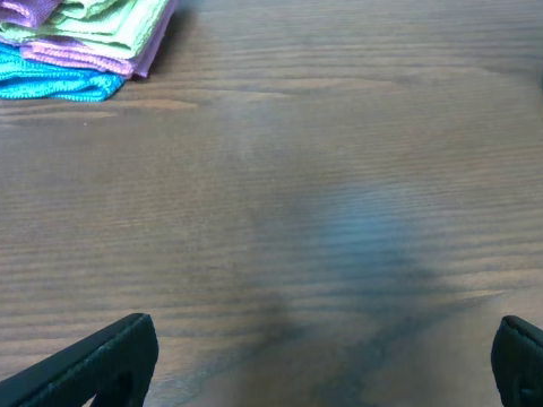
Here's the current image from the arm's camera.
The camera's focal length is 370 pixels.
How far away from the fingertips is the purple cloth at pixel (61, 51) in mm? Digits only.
283
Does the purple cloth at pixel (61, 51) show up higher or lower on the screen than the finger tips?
higher
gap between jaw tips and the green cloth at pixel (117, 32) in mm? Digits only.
269
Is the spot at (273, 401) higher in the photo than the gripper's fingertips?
no
